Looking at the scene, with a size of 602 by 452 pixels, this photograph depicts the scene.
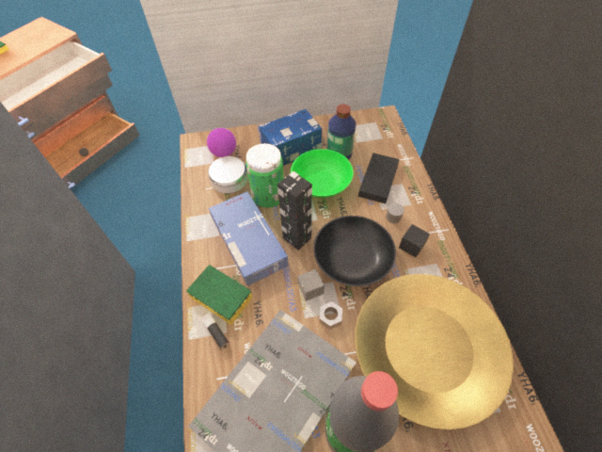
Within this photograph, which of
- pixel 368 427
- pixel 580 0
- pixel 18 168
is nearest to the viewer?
pixel 368 427

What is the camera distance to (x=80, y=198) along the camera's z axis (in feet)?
5.46

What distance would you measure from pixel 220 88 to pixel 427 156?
0.63 metres

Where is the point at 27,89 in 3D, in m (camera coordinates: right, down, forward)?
(-1.045, -0.520, 1.489)

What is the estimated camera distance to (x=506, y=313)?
89.3 cm

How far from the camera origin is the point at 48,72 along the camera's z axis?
1548 millimetres

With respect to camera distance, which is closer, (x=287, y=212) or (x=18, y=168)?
(x=287, y=212)

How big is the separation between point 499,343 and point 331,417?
0.36 m

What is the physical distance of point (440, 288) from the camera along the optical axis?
2.303ft

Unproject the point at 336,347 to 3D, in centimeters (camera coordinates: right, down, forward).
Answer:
(6.0, 20.7, 66.2)

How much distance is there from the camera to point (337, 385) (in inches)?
24.26

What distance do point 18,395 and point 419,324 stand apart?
756 millimetres

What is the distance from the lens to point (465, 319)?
2.226 feet

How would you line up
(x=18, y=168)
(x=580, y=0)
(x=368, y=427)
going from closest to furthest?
(x=368, y=427) < (x=580, y=0) < (x=18, y=168)

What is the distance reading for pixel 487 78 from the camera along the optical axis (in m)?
0.82

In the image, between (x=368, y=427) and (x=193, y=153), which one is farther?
(x=193, y=153)

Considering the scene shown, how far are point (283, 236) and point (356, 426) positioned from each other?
0.43 metres

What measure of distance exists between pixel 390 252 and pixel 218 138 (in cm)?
44.7

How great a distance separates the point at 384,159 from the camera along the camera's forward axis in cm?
87.6

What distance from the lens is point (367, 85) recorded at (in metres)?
1.09

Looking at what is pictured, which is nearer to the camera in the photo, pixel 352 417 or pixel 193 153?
pixel 352 417

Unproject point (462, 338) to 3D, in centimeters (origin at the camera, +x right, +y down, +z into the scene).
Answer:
(27.5, 19.2, 66.4)

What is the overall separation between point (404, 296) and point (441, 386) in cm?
15.7
